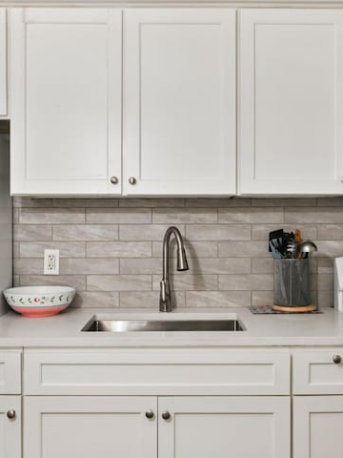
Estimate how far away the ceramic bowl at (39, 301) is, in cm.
212.9
